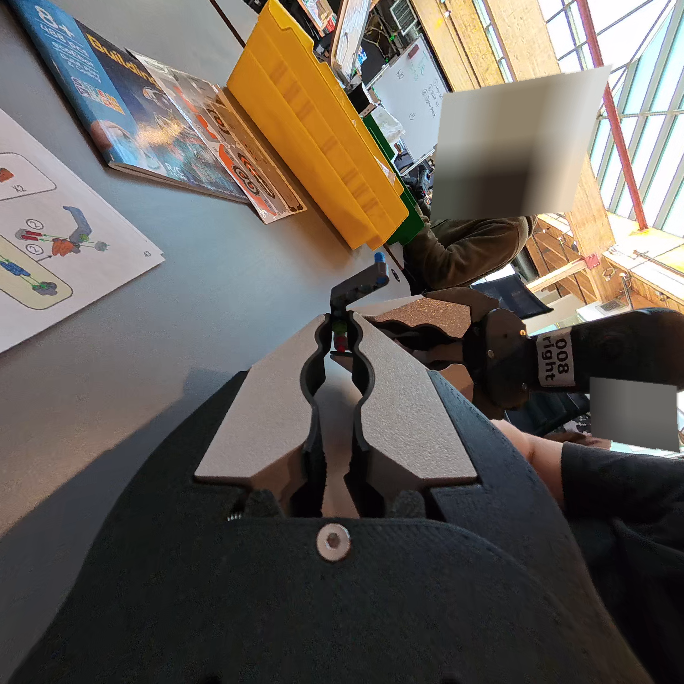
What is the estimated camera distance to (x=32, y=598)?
0.262 ft

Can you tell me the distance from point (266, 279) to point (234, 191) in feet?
0.304

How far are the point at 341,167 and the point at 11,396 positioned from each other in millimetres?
409

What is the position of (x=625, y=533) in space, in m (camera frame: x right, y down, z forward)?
(0.272, 0.183, 0.275)

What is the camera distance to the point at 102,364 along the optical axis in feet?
0.389

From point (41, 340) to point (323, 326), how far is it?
10.5cm

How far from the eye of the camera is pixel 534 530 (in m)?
0.055

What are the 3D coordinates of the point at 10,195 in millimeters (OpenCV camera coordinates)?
(-138, -61, 119)

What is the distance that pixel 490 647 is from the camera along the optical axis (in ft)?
0.129

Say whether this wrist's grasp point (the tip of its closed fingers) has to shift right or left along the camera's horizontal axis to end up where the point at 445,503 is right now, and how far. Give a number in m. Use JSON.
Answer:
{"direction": "right", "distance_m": 0.022}

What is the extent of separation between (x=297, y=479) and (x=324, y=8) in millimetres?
5865

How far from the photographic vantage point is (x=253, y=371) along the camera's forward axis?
0.096 metres

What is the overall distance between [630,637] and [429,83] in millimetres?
4056

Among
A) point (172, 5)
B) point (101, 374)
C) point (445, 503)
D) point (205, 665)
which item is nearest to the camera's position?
point (205, 665)

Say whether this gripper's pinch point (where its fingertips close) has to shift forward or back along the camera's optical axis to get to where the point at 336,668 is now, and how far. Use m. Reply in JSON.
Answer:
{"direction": "back", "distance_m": 0.115}

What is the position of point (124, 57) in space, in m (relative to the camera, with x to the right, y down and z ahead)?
(-0.168, -0.220, 0.222)

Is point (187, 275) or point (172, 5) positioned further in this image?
point (172, 5)

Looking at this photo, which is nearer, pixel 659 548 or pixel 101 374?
pixel 101 374

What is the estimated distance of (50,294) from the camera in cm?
11.4

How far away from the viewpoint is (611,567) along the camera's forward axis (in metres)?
0.262

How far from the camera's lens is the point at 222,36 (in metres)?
0.444

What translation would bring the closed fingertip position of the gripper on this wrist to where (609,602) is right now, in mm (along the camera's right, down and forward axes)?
(229, 237, 92)

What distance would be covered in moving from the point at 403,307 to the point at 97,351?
0.502 feet

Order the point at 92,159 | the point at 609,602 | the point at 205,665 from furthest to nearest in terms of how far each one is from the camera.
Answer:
the point at 609,602 → the point at 92,159 → the point at 205,665

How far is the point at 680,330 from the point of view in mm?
141

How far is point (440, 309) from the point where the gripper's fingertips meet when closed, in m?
0.076

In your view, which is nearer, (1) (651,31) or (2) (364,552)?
(2) (364,552)
